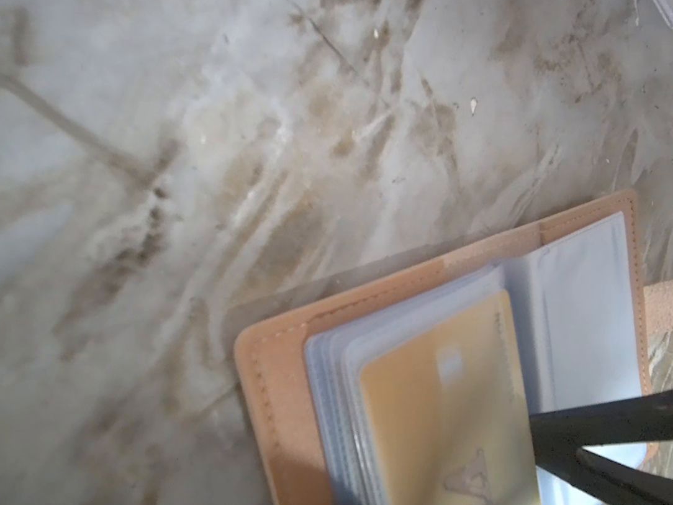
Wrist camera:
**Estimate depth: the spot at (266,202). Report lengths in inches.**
3.6

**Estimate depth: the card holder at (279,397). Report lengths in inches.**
3.4

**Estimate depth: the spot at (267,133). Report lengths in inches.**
3.6

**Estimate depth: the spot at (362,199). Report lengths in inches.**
4.1

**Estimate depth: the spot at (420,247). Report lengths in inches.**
4.4

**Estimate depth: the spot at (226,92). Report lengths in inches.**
3.5

